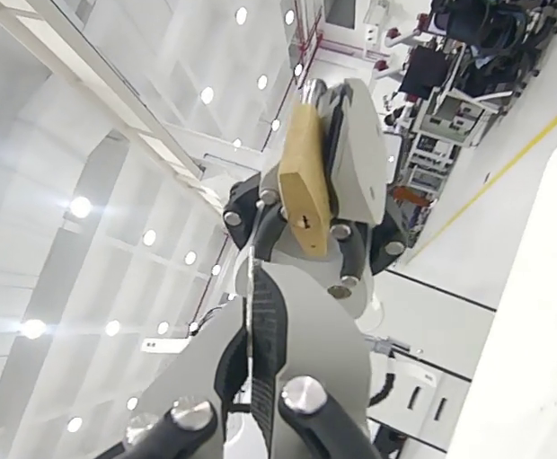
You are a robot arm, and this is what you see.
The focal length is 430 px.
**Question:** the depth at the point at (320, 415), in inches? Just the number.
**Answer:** 3.6

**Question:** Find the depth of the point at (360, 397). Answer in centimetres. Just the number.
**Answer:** 10.3

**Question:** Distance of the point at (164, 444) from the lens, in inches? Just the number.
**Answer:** 3.3

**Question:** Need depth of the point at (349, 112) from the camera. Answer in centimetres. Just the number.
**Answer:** 21.5

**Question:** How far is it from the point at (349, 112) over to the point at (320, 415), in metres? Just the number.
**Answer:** 0.158

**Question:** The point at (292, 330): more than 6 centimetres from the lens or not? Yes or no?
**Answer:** Yes

